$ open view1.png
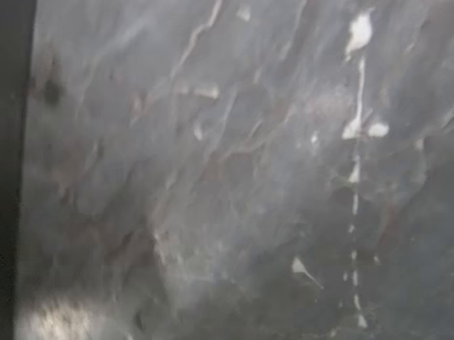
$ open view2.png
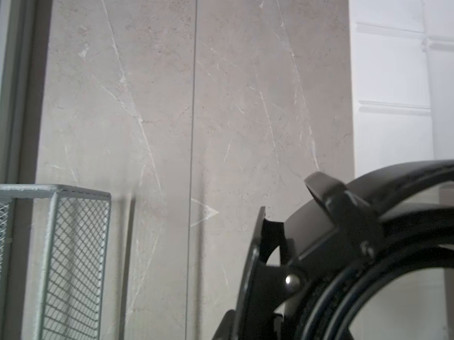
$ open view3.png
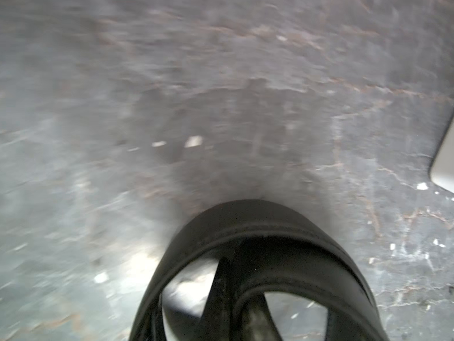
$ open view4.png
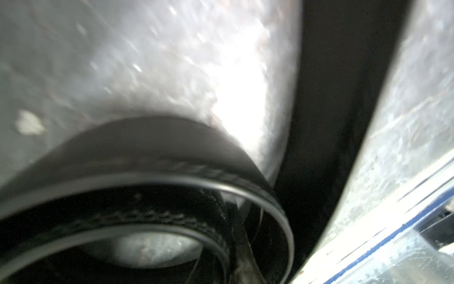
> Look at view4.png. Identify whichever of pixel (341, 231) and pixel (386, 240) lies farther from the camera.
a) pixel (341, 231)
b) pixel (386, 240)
b) pixel (386, 240)
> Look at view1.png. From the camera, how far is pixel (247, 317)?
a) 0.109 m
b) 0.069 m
a) 0.109 m
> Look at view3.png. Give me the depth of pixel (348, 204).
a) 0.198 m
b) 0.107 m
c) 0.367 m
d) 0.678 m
b) 0.107 m
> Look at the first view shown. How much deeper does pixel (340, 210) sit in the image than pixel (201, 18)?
0.026 m
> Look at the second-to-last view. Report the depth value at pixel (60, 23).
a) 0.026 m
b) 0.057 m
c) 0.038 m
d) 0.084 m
d) 0.084 m
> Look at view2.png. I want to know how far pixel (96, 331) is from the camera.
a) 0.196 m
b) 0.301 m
b) 0.301 m
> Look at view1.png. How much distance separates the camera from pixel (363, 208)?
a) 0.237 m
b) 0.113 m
b) 0.113 m
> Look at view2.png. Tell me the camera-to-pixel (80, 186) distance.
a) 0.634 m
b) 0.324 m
b) 0.324 m
